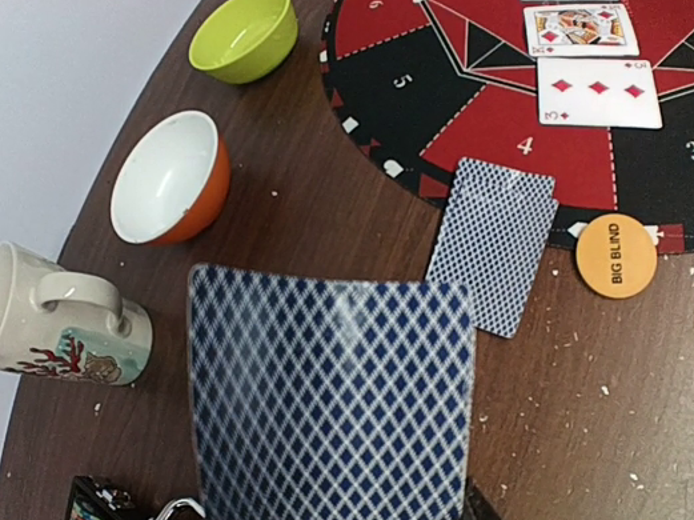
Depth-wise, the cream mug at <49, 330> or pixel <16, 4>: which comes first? Looks like the cream mug at <49, 330>.
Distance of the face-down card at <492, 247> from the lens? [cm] Roughly 25cm.
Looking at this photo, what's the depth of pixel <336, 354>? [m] Roughly 0.08m from the viewpoint.
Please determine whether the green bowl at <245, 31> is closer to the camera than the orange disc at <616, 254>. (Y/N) N.
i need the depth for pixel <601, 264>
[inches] It's about 9in away.
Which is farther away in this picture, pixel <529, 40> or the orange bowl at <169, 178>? The orange bowl at <169, 178>, by depth.
